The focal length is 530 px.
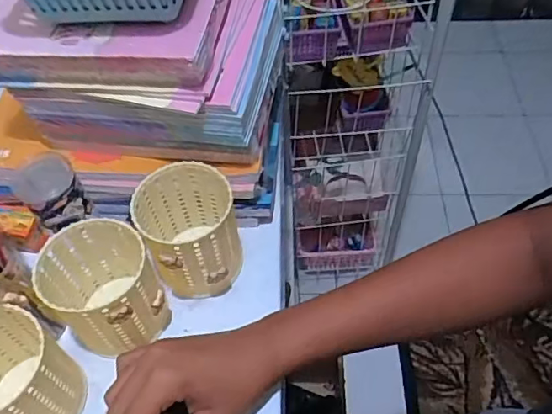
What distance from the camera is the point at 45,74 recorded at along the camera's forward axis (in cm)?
44.9

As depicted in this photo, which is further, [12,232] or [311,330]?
[12,232]

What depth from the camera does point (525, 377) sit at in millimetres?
1475

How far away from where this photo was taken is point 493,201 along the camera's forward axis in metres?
1.960

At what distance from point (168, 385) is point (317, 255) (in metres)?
1.176

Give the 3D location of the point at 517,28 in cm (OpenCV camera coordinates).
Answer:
(114.2, -84.7, 250.1)

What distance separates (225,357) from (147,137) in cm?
21.5

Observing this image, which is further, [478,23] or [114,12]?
[478,23]

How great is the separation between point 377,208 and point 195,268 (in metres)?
0.996

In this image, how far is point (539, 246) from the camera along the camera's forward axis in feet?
1.429

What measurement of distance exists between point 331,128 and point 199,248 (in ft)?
2.799

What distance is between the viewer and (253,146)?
491mm

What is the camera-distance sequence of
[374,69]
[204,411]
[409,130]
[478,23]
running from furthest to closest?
[478,23] > [374,69] > [409,130] > [204,411]

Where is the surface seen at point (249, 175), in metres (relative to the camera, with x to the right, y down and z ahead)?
(-0.025, -0.030, 0.499)

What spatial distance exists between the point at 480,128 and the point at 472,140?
0.060 m

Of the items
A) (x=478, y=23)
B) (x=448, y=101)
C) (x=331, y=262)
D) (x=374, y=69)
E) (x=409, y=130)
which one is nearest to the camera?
(x=409, y=130)

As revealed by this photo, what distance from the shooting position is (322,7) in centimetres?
99.1

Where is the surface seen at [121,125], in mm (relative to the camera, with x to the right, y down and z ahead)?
(-140, -74, 481)

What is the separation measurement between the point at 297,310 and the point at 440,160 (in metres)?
1.527

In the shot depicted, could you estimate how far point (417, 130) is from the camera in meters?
1.163

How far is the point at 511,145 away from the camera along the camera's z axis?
6.963 ft

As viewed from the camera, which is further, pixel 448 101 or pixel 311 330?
pixel 448 101

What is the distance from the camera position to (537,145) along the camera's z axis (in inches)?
83.91
